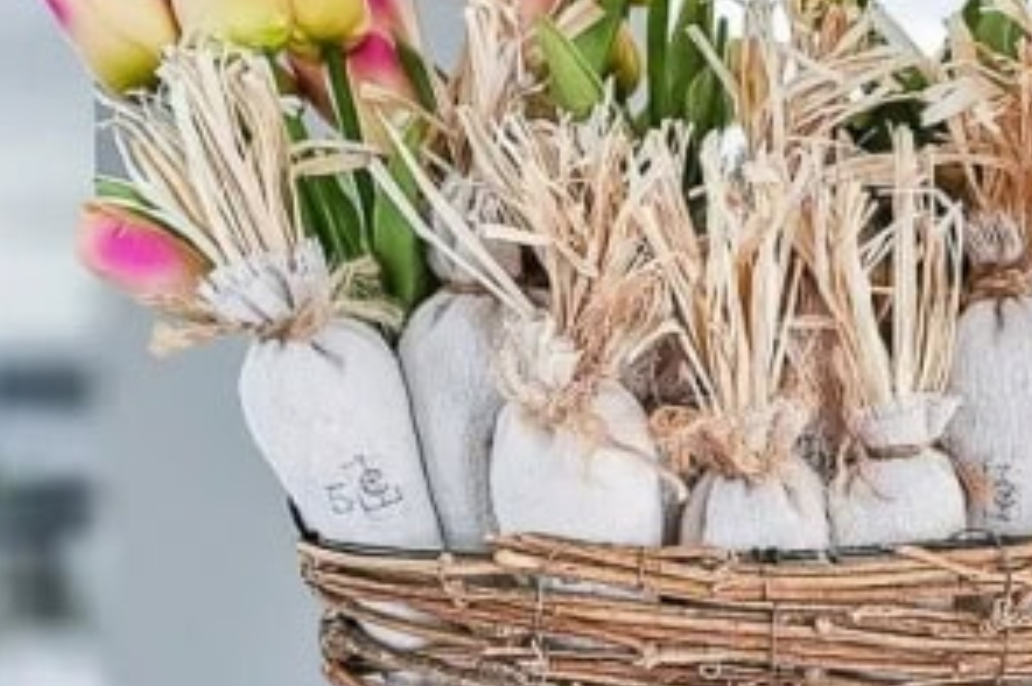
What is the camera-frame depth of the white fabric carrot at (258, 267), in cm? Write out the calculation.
Edge pixels: (178, 45), (422, 551)
Real size across the line of sight ~ 16.2 cm
Apparent size = sqrt((422 - 178)**2 + (551 - 45)**2) = 562 px
Focal length ~ 2280 px
Distance = focal length * real size / apparent size = 2280 * 16.2 / 562 = 65.7 cm
